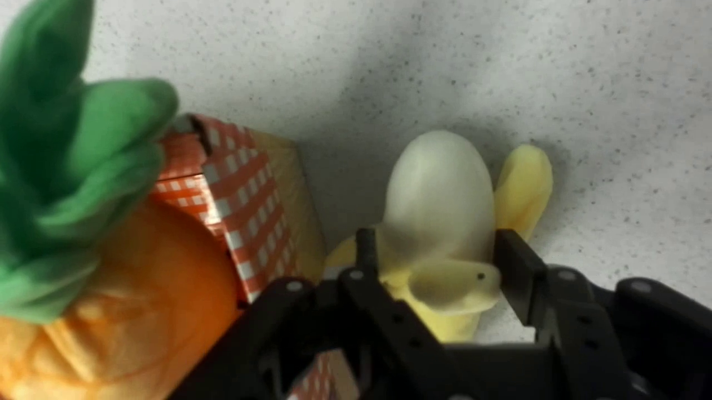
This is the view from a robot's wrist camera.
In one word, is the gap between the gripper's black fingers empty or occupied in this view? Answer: Occupied
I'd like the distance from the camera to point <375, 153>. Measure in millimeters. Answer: 206 mm.
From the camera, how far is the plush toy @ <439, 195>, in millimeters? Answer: 151 mm.
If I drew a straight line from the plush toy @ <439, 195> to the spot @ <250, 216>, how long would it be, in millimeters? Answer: 68 mm.
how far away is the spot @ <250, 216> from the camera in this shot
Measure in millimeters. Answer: 132 mm.
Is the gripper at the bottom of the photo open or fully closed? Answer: The gripper is open, with a gap between its fingers.
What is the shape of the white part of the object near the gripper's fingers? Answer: The white part is a rounded, elongated oval.
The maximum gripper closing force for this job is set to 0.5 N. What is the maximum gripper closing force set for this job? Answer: The maximum gripper closing force is set to 0.5 N.
